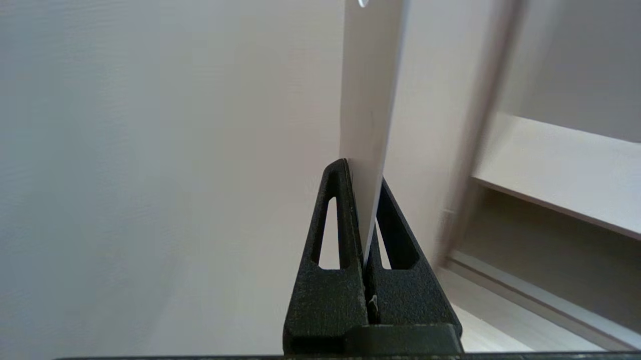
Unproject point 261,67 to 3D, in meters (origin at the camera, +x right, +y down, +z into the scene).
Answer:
(-0.041, -0.080, 0.227)

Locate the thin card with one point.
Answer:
(371, 100)

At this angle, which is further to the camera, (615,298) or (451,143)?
(615,298)

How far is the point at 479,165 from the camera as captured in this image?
84.3cm

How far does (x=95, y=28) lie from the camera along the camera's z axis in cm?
14.2

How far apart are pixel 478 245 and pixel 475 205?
0.739ft

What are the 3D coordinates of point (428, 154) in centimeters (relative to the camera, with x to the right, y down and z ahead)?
(20.2, -5.2, 60.8)

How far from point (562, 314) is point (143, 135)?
113.6 centimetres

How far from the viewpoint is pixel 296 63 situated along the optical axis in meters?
0.250

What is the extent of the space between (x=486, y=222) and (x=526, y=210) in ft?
0.562

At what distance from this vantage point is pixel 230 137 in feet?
0.733

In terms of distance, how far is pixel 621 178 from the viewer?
84.2cm

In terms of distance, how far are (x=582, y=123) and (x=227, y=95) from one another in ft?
3.985

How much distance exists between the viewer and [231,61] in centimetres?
20.7

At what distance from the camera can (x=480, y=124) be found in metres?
0.769

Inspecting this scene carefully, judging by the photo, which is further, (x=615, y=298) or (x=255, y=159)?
(x=615, y=298)

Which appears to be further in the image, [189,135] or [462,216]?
[462,216]

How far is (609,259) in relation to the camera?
1.036m
